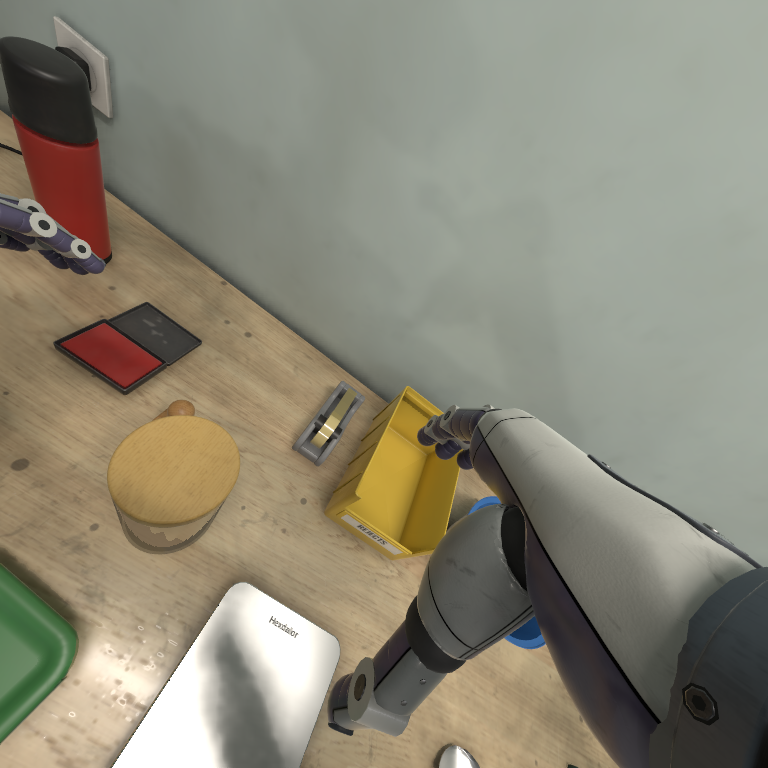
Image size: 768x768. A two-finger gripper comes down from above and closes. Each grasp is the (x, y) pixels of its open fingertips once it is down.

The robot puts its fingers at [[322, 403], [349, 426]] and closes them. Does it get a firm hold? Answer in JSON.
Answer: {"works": true}

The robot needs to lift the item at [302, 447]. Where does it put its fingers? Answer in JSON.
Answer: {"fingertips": [[314, 410], [345, 434]]}

